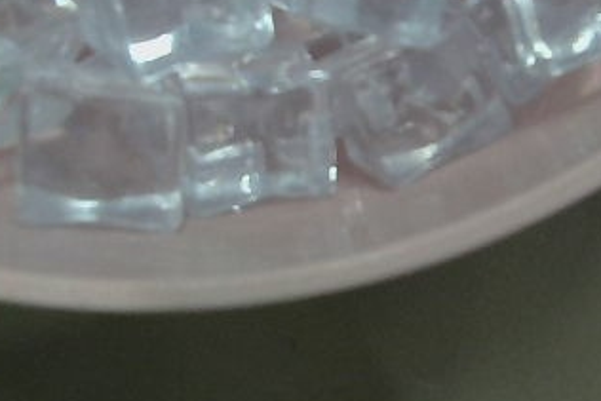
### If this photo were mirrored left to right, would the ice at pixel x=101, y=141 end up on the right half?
yes

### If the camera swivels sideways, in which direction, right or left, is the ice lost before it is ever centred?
right

